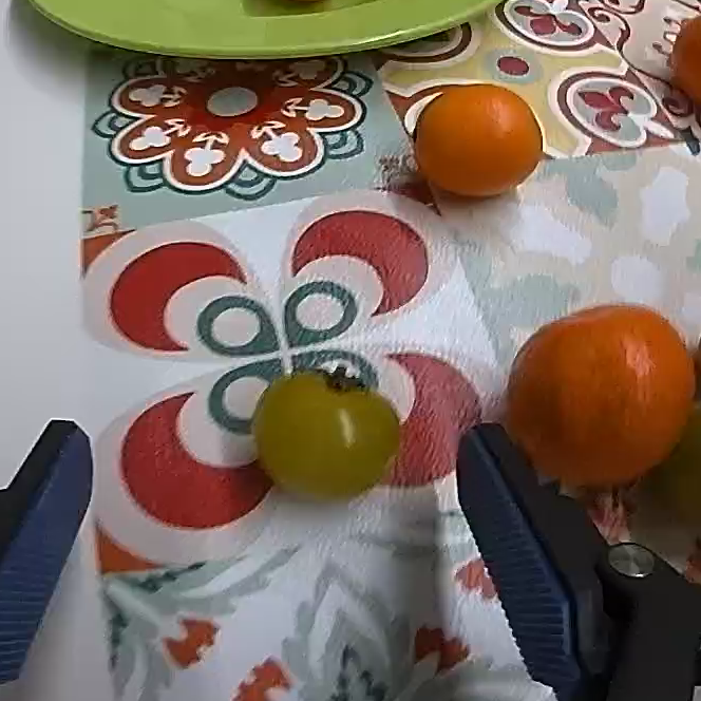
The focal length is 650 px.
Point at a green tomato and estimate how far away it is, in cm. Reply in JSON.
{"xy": [324, 431], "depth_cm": 11.8}
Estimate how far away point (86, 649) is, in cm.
11.5
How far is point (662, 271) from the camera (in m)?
0.16
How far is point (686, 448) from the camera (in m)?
0.11
